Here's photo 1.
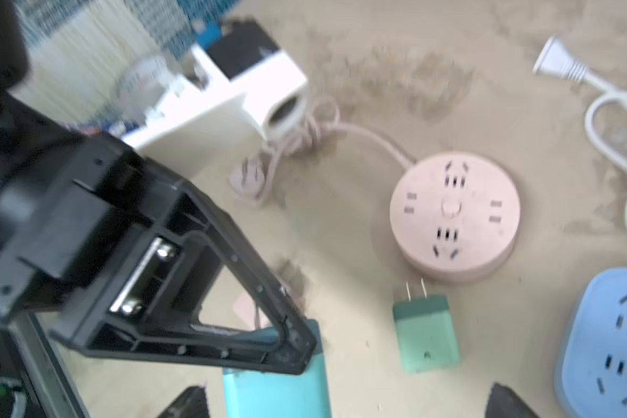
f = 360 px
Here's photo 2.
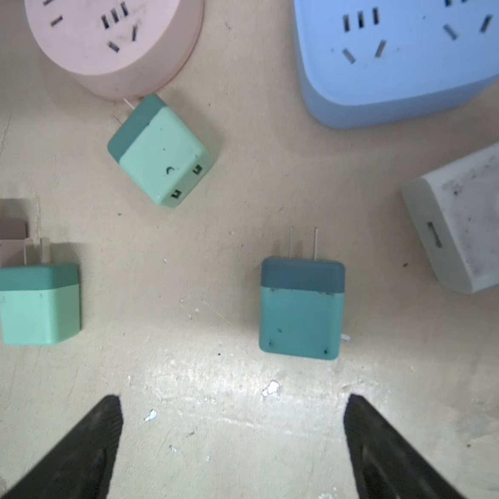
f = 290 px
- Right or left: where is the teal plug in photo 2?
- Left
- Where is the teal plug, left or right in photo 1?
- Right
